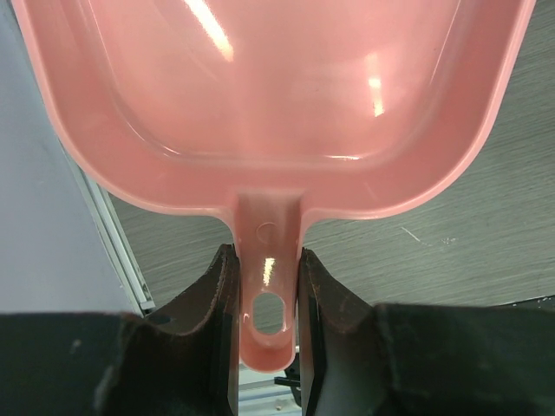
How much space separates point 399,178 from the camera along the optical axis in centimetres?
12.1

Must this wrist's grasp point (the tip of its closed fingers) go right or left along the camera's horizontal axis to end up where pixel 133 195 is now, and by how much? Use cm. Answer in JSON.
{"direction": "left", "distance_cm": 4.7}

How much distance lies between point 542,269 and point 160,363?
0.41m

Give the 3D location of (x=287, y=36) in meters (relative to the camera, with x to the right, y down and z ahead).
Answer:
(0.003, -0.058, 0.114)

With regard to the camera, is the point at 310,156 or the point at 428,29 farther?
the point at 310,156

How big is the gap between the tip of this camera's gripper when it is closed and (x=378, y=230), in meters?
0.23

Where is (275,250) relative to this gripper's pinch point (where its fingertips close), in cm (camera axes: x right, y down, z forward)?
(0.2, -0.3, -2.0)

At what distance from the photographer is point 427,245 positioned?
35.1cm

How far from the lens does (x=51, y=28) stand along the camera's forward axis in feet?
0.34

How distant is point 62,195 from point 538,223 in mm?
534

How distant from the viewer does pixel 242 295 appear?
0.13m

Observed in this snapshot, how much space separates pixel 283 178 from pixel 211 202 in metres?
0.03

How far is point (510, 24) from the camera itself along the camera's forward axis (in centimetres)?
9.2

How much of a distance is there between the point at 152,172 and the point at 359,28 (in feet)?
0.30

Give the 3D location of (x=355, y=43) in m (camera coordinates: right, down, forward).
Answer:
(0.026, -0.056, 0.114)

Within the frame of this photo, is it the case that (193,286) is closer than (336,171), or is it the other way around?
(193,286)

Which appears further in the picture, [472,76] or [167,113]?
[167,113]

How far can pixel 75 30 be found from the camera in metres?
0.11

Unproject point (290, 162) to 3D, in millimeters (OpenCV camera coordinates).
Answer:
(5, -19, 136)

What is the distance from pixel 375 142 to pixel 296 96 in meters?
0.03

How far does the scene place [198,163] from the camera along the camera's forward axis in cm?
13.9

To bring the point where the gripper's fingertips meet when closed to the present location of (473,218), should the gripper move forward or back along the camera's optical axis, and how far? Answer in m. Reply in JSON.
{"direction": "forward", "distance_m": 0.188}

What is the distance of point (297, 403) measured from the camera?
1.356 feet

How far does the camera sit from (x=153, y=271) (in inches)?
16.30

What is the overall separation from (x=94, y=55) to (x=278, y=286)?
0.356 ft
